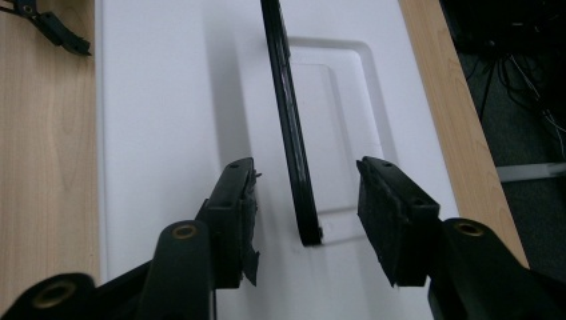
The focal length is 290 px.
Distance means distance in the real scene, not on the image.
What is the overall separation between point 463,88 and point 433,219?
402 millimetres

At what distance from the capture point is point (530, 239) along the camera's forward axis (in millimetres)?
1183

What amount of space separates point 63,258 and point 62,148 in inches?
3.51

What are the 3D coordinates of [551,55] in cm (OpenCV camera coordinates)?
(131.8, -51.1, 141.3)

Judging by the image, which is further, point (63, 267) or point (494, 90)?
point (494, 90)

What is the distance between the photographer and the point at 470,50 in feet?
4.346

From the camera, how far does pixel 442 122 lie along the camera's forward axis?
0.366m

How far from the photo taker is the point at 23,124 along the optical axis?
0.238 metres

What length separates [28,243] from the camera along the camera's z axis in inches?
8.67

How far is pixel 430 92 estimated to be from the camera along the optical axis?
37.2cm

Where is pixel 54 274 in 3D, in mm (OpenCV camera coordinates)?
(-175, 88, 220)

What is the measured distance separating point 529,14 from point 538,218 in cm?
85.3

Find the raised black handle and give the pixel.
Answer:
[289,120]

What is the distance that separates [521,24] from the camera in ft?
4.024

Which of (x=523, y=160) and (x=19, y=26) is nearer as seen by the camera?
(x=19, y=26)

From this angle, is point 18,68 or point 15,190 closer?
point 15,190

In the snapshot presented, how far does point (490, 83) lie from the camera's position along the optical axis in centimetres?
133.3

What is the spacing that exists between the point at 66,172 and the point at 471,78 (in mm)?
1538
